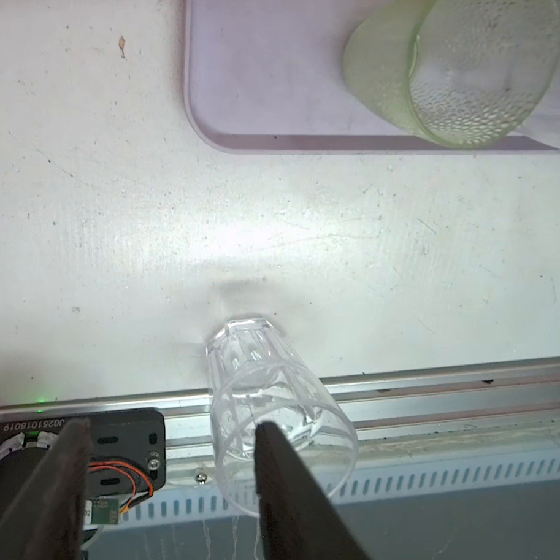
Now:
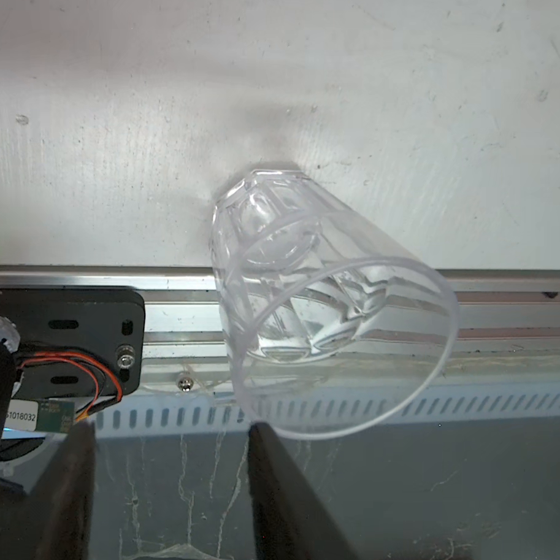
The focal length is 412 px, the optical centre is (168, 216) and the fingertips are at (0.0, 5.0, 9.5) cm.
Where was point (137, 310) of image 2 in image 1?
[158, 424]
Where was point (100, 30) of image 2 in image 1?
[119, 252]
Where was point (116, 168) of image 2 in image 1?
[137, 331]
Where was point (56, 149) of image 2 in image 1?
[97, 324]
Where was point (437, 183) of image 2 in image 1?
[365, 314]
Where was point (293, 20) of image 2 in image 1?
[240, 233]
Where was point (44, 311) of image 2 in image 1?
[93, 432]
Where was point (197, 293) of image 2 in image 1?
[201, 407]
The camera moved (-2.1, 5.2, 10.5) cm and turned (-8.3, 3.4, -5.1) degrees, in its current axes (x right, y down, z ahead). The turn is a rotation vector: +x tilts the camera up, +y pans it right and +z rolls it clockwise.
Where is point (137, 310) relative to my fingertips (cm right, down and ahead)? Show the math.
Same point in image 1: (158, 424)
Lens distortion: small, but non-square pixels can throw off triangulation
Estimated depth ≈ 22.5 cm
Right of the camera ≈ -1.7 cm
Down from the camera ≈ 4.8 cm
Offset = (right, down, depth) − fingertips = (-1.7, 4.8, 22.5) − (0.0, 5.0, 9.5) = (-1.7, -0.2, 13.0) cm
Between the fingers? no
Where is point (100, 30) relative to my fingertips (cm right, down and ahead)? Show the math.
Same point in image 1: (119, 252)
Lens distortion: small, but non-square pixels can throw off triangulation
Estimated depth ≈ 16.9 cm
Right of the camera ≈ -2.8 cm
Down from the camera ≈ -7.1 cm
Offset = (right, down, depth) − fingertips = (-2.8, -7.1, 16.9) − (0.0, 5.0, 9.5) = (-2.8, -12.1, 7.4) cm
Between the fingers? no
